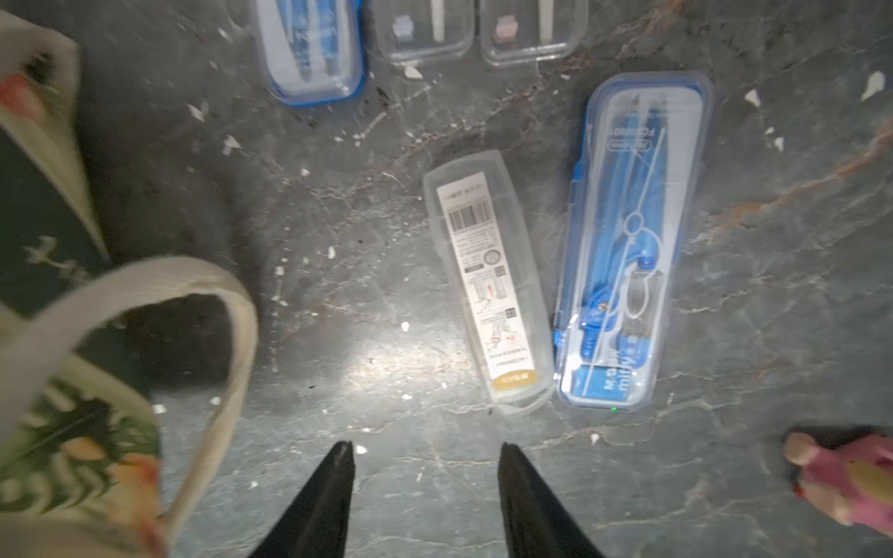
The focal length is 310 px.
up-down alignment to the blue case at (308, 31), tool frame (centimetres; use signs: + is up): 11.9
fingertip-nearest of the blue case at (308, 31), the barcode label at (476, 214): barcode label
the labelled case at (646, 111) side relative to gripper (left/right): right
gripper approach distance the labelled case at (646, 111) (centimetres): 10.0
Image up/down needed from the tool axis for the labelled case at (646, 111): up
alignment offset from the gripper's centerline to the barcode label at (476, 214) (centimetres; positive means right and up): (2.2, 4.2)
